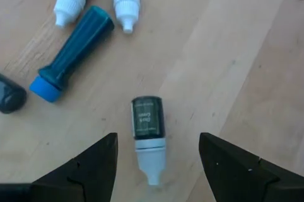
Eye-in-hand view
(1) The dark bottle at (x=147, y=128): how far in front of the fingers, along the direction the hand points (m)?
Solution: 0.007 meters
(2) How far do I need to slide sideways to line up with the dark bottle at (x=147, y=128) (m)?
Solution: 0.005 meters to the left
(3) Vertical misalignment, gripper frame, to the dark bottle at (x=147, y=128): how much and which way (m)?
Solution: 0.003 meters up
